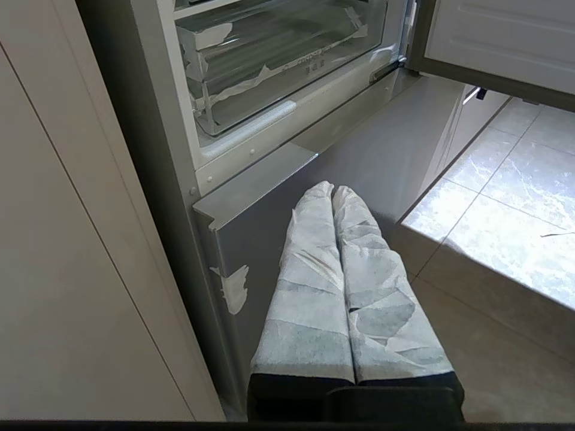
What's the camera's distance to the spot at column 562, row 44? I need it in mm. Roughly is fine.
The depth is 597 mm.
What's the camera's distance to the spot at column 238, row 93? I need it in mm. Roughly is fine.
The depth is 522 mm.
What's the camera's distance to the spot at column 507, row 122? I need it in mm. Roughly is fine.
The depth is 2124 mm.
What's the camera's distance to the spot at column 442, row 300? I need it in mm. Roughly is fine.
The depth is 1322 mm.
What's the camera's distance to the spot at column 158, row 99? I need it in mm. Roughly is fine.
The depth is 403 mm.
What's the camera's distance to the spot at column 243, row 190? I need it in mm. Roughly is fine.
The depth is 525 mm.
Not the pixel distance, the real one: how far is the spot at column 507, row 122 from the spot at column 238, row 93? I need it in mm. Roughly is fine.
My estimate is 2069 mm.
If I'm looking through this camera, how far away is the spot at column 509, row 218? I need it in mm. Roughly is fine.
The depth is 1597 mm.
